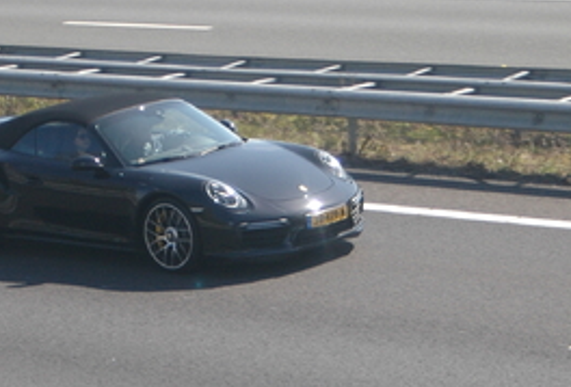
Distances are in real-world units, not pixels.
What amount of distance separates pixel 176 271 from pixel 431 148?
4439 mm

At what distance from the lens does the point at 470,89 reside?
16120 mm

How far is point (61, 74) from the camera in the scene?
17435 millimetres

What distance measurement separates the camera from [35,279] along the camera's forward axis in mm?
12304

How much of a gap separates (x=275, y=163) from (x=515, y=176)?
3.18 m

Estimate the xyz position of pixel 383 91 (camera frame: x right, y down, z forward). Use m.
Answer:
(0.96, -0.99, 16.01)

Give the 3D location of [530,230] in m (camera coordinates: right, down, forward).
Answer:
(1.95, 0.29, 13.01)

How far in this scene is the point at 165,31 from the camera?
901 inches

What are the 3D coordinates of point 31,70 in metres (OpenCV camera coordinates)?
(-2.90, -1.41, 18.58)

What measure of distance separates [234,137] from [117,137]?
41.4 inches

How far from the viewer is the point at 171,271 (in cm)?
1215

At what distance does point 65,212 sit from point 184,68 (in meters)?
5.57

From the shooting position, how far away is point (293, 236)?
1183 cm

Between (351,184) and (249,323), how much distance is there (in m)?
1.94

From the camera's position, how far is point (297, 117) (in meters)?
17.6

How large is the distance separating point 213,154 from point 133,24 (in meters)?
11.4

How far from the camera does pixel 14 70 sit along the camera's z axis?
58.6 feet

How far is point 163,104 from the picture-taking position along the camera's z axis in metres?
13.1
